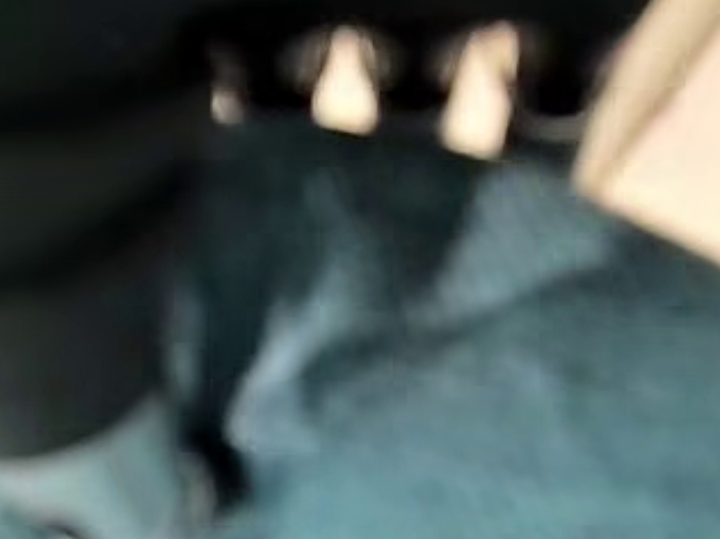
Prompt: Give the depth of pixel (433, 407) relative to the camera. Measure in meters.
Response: Roughly 0.082 m.

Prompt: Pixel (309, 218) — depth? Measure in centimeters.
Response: Its depth is about 9.1 cm.

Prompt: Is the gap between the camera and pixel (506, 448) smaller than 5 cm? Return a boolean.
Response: False

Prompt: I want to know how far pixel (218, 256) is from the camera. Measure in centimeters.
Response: The depth is 9.0 cm.

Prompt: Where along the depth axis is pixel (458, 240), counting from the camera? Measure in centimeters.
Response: About 9.2 cm.

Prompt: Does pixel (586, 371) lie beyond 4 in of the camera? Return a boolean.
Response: False

